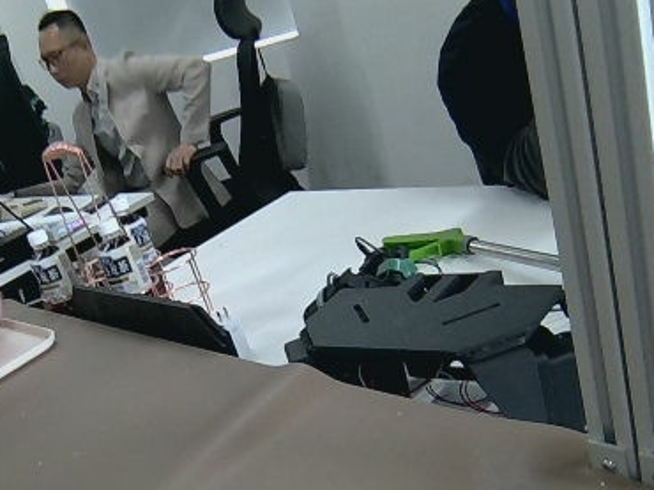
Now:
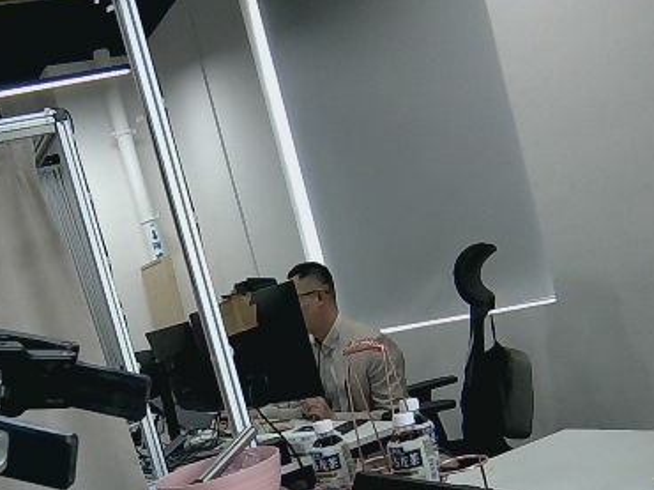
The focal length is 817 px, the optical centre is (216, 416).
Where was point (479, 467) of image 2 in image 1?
[188, 263]
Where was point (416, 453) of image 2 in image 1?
[124, 261]
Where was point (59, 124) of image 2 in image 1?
out of view
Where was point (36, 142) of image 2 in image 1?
out of view
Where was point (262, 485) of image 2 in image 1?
out of view
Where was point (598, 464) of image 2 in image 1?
[309, 233]
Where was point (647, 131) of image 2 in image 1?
out of view
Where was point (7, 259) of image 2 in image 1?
out of view
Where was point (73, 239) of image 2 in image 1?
out of view
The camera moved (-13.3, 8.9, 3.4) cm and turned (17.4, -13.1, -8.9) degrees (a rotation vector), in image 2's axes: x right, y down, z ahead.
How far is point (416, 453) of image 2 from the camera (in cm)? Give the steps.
Match in image 1: (124, 261)
Lens distortion: small
Corrected for the turn = (124, 261) rotated by (-17.4, 13.1, 8.9) degrees = (318, 514)
Parallax in x = 318 - 416 = -98 px
Pixels from centre = 318 - 216 = 102 px
Depth = (focal length * move right - pixels from centre * move ahead) / parallax = (817 * (-13.3) - 102 * 3.4) / (-98) = (-10866.1 - 346.8) / (-98) = -11212.9 / (-98) = 114.4 cm
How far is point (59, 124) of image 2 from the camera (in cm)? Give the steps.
Match in image 1: out of view, so can't triangulate
Depth by eye ≈ 199.7 cm
